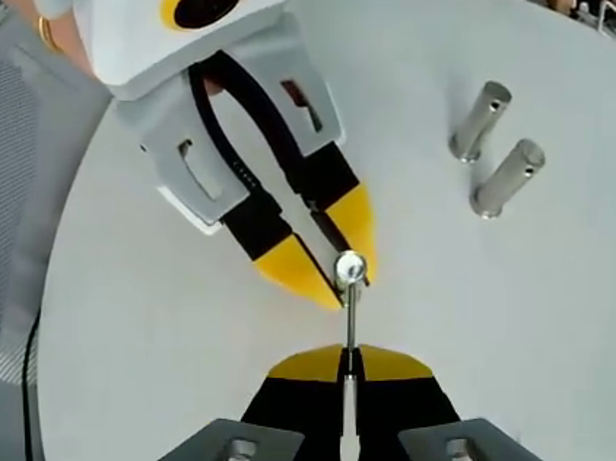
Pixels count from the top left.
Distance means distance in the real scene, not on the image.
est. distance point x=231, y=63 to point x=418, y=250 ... 14.9cm.
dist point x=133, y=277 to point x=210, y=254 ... 6.1cm.
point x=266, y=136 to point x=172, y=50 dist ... 6.1cm.
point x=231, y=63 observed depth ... 11.1cm.
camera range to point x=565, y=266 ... 17.0cm.
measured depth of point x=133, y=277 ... 18.8cm.
